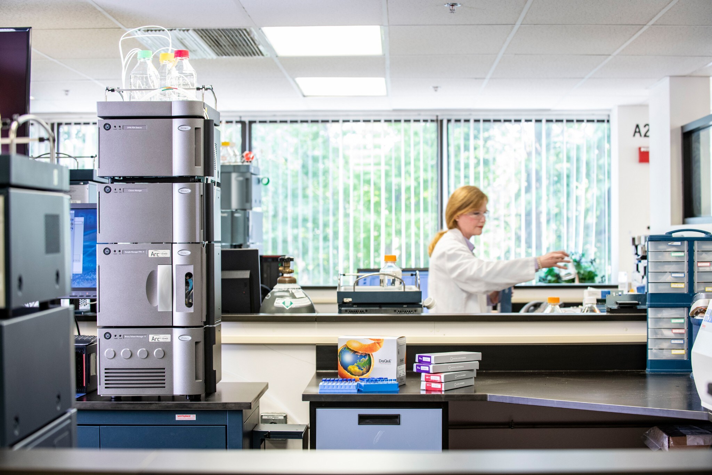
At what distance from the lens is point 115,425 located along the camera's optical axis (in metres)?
1.84

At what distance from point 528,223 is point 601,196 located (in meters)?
0.73

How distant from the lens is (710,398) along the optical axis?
1632mm

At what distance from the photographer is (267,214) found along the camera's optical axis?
556 centimetres

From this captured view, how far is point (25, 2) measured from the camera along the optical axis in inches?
118

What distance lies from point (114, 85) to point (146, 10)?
1.72m

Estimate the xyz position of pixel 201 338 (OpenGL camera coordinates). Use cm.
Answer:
(-48, -31, -182)

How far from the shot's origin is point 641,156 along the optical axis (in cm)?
519

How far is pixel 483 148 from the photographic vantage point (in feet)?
18.0

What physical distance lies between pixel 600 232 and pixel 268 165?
3184 millimetres

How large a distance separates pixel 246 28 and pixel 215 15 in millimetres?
238

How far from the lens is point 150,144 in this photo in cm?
177

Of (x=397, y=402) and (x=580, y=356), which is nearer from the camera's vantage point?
(x=397, y=402)

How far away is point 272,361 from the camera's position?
2.34 meters

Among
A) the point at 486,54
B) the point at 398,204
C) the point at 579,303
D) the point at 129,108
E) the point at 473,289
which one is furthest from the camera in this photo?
the point at 398,204

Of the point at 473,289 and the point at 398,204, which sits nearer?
the point at 473,289

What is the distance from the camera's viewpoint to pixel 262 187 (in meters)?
5.49

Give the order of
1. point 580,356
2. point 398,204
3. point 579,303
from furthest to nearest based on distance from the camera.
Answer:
1. point 398,204
2. point 579,303
3. point 580,356

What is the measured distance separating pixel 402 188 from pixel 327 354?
11.1 feet

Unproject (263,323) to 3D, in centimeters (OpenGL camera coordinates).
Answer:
(-37, -34, -234)

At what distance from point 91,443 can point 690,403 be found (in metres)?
1.83

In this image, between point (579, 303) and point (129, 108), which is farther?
point (579, 303)

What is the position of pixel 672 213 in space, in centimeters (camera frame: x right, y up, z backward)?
(234, 18, -434)
